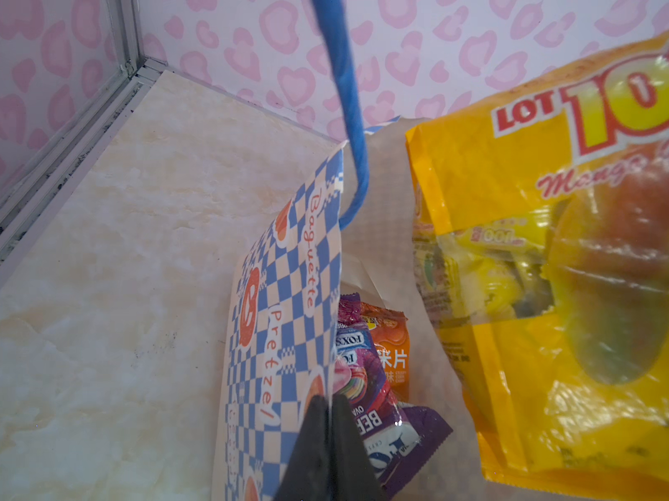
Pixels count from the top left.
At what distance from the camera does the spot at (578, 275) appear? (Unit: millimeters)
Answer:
The spot at (578, 275) sits about 104 mm away.
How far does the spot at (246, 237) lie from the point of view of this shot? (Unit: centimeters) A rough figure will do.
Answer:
Estimated at 41 cm.
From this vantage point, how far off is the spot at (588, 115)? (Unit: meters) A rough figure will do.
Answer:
0.10 m, roughly.
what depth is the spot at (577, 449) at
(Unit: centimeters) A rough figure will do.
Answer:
10 cm or so.
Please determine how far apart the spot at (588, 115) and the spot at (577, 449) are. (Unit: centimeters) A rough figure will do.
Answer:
About 11 cm.
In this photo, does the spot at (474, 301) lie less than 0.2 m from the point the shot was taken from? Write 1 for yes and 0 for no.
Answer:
1
